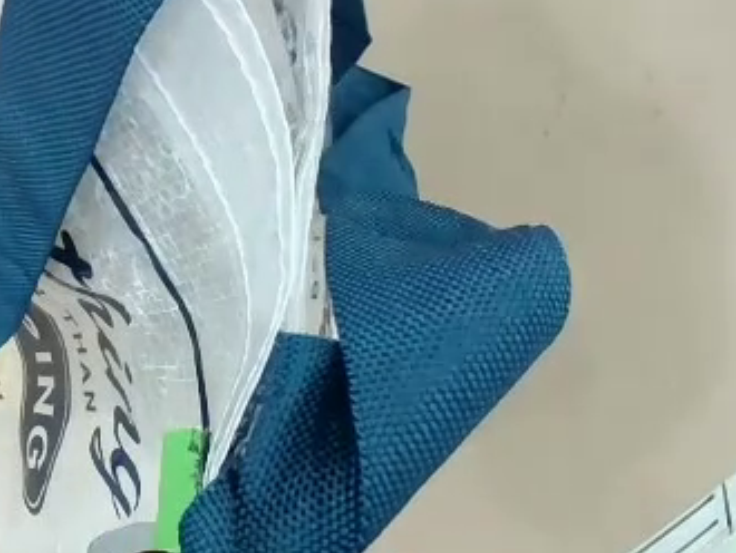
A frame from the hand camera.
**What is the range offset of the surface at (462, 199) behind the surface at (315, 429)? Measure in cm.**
roughly 32.6 centimetres

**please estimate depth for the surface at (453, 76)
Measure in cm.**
roughly 44.4 centimetres

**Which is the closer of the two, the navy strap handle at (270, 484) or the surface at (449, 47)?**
the navy strap handle at (270, 484)

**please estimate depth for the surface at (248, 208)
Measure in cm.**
roughly 12.4 centimetres

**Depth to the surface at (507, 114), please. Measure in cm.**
roughly 45.7 centimetres

